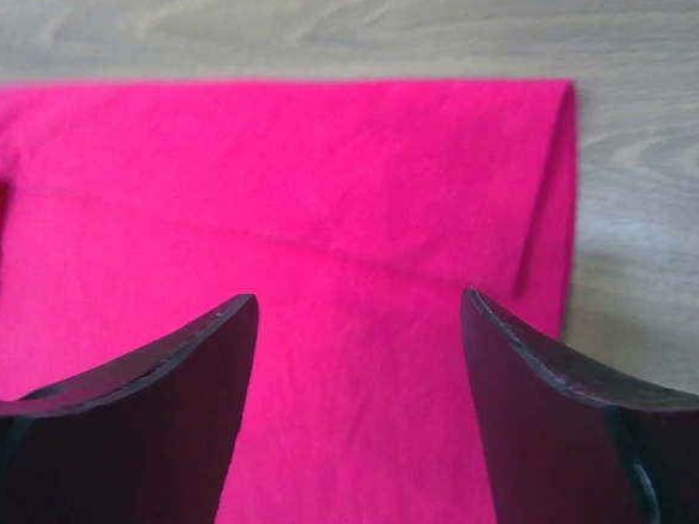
What is the depth value of the red fabric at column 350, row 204? A rough figure will do. Reply in plain English.
Answer: I'd say 0.24 meters.
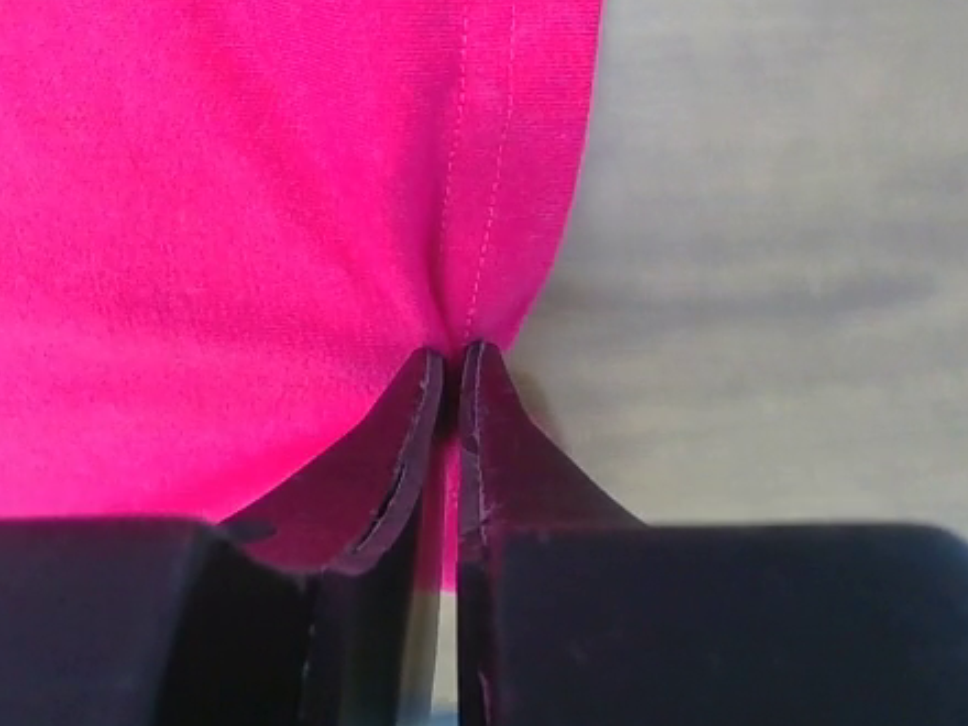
What is the depth value of the red fabric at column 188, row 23? A rough figure will do. Reply in plain English.
Answer: I'd say 0.12 meters.
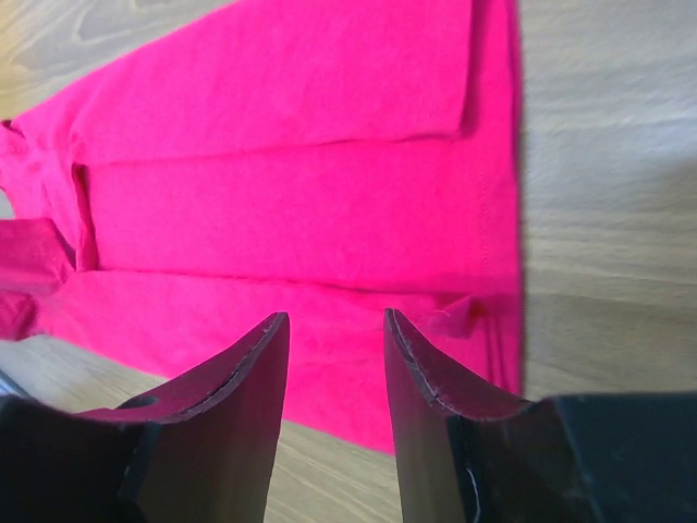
What is the depth value of the red fabric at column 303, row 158? A rough figure will do. Reply in plain English.
Answer: I'd say 0.24 meters.
